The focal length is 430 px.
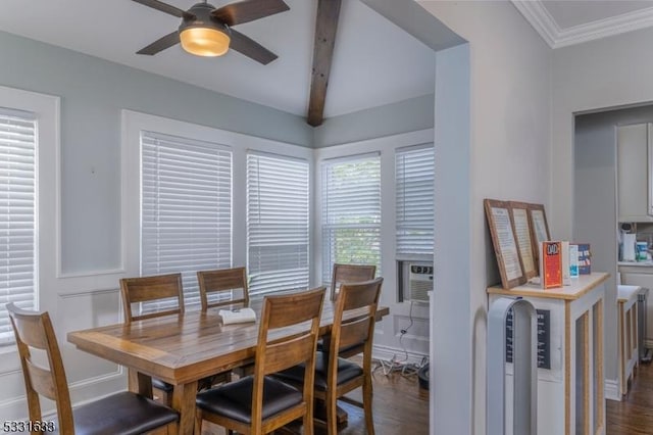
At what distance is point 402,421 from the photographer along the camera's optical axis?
9.41 feet

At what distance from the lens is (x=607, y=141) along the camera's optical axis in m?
3.37

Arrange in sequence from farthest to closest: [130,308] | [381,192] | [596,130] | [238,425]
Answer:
[381,192], [596,130], [130,308], [238,425]

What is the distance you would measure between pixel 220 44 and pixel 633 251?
15.7 ft

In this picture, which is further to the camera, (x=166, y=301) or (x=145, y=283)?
(x=166, y=301)

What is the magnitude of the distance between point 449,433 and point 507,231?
3.47ft

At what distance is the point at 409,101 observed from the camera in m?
4.18

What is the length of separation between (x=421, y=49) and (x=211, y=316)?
2.78 metres

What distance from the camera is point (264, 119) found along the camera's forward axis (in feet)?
14.5

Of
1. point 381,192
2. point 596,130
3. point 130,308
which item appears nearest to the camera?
point 130,308

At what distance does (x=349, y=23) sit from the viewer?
3.62 m

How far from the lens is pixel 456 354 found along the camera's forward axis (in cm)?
205

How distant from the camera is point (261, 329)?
1880mm

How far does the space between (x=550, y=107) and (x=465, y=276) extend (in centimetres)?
182

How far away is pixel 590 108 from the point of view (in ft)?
9.73

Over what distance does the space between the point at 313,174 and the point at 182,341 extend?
314 centimetres

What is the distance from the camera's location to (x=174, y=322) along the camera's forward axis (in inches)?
100

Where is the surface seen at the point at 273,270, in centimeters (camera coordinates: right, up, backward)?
(-56, -56, -451)

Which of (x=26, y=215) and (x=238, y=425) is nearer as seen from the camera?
(x=238, y=425)

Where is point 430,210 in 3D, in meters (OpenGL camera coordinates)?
(0.98, 0.06, -4.05)

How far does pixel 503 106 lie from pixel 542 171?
0.81m

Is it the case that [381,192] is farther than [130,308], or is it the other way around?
[381,192]

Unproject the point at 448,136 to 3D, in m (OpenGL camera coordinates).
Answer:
(0.60, 0.40, -2.11)
